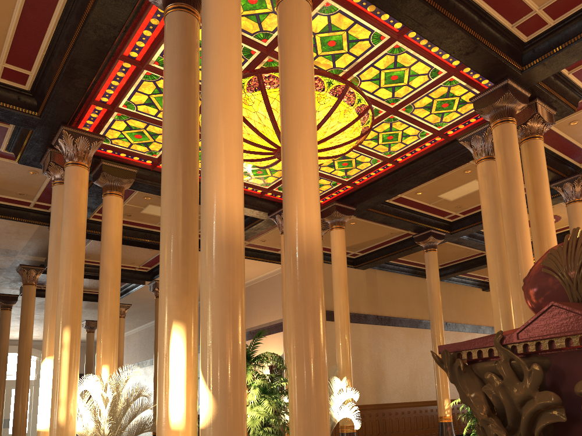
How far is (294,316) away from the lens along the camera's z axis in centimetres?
432

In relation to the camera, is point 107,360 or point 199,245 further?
point 199,245

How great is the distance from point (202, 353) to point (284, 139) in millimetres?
2195

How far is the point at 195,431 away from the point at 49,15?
5.45m

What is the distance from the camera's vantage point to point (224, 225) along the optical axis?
408cm

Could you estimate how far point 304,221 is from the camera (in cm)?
461

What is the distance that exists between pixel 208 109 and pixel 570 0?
16.8 ft

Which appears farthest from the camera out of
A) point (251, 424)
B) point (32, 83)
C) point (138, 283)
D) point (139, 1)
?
point (138, 283)

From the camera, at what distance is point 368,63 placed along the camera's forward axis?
25.5 ft

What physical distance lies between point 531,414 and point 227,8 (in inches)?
185

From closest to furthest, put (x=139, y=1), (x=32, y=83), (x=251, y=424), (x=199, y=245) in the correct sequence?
(x=251, y=424) < (x=139, y=1) < (x=32, y=83) < (x=199, y=245)

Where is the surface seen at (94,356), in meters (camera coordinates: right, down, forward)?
(-12.72, 9.06, 33.06)

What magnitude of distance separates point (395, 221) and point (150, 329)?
1831 centimetres

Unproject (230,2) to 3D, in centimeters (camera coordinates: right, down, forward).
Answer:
(-53, -184, 485)

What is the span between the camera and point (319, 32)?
7188mm

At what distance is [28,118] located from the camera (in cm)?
837

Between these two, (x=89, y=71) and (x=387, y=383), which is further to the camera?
(x=387, y=383)

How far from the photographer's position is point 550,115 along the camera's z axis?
8297mm

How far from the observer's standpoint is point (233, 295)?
3.90 meters

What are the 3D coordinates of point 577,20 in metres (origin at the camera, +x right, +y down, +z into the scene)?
(3.75, -2.57, 6.95)

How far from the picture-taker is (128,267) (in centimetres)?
1697

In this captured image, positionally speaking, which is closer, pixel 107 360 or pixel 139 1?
pixel 139 1

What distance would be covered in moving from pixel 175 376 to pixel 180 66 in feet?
9.93
